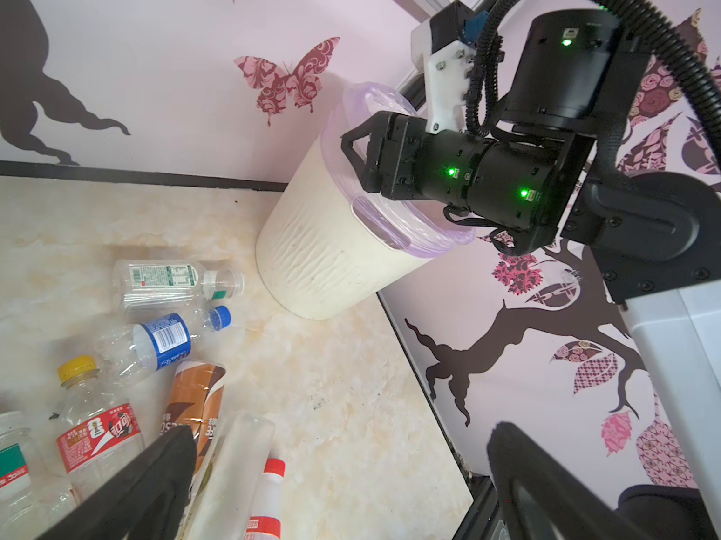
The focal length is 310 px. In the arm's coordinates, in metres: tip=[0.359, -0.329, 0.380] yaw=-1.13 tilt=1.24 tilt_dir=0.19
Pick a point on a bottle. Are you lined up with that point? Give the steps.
Bottle: at (100, 440)
Going straight down, the gripper lands at: (130, 516)
Gap right in the picture ~ -0.052 m
Gap up in the picture ~ 0.049 m
Picture right, in the arm's axes = (cos(yaw), sin(yaw)) = (cos(-1.13), sin(-1.13)) = (0.427, -0.904)
Picture up, in the arm's axes = (-sin(yaw), cos(yaw)) = (0.904, 0.427)
Move = gap right * picture right + gap up * picture up = -0.052 * (0.427, -0.904) + 0.049 * (0.904, 0.427) = (0.022, 0.068) m
Target = tip + move = (0.359, -0.329) + (0.022, 0.068) = (0.381, -0.261) m
Distance to move = sqrt(0.022**2 + 0.068**2) = 0.071 m
Lined up (within 0.02 m)? 0.071 >= 0.02, so no
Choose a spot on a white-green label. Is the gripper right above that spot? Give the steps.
White-green label: at (150, 276)
Going straight down, the gripper lands at: (130, 516)
Gap right in the picture ~ -0.069 m, after correcting for the viewing angle (in raw pixels, the point is right of the landing spot)
Gap up in the picture ~ 0.219 m
Picture right, in the arm's axes = (cos(yaw), sin(yaw)) = (cos(-1.13), sin(-1.13)) = (0.427, -0.904)
Picture up, in the arm's axes = (-sin(yaw), cos(yaw)) = (0.904, 0.427)
Move = gap right * picture right + gap up * picture up = -0.069 * (0.427, -0.904) + 0.219 * (0.904, 0.427) = (0.169, 0.156) m
Target = tip + move = (0.359, -0.329) + (0.169, 0.156) = (0.528, -0.173) m
Distance to move = sqrt(0.169**2 + 0.156**2) = 0.230 m
Lined up (within 0.02 m)? 0.230 >= 0.02, so no
